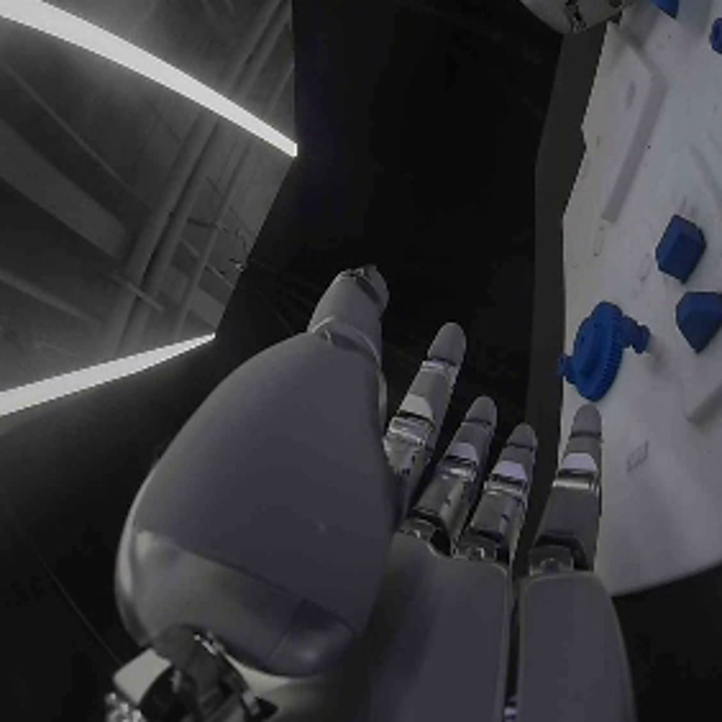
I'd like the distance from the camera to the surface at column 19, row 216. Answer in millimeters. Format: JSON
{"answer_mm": 1442}
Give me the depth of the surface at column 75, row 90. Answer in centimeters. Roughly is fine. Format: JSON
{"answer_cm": 149}
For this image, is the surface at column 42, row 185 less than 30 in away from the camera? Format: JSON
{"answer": false}
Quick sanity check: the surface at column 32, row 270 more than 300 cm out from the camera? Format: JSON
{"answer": false}
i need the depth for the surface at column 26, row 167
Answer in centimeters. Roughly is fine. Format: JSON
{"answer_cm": 136}
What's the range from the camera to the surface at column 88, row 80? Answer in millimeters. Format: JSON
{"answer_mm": 1545}
